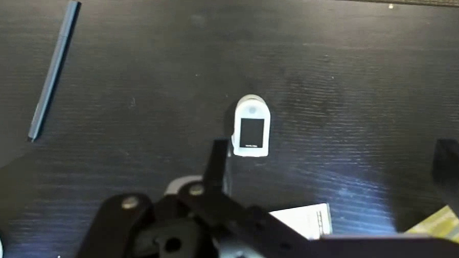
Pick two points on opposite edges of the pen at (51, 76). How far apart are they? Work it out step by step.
Actual size ≈ 15.8 cm
Edges: (32, 141), (75, 1)
Apparent size = √((75 - 32)² + (141 - 1)²) = 146 px
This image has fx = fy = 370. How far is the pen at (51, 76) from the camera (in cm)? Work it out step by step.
Depth = focal length × actual size / apparent size = 370 × 15.8 / 146 = 40.0 cm
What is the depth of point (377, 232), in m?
0.47
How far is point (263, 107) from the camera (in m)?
0.37
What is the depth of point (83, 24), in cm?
38.2
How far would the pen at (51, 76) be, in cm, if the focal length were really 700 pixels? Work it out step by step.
Depth = focal length × actual size / apparent size = 700 × 15.8 / 146 = 75.8 cm
